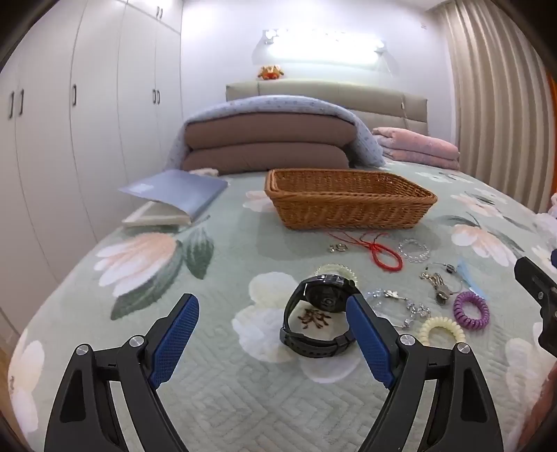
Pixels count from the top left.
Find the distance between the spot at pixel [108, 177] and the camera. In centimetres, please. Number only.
96.3
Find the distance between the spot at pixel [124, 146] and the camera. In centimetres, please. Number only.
106.1
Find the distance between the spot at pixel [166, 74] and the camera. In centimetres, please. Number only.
132.4
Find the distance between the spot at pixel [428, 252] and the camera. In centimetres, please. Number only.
25.5
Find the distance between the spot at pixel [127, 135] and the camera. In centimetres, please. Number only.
106.6
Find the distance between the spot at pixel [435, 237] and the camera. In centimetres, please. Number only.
29.0
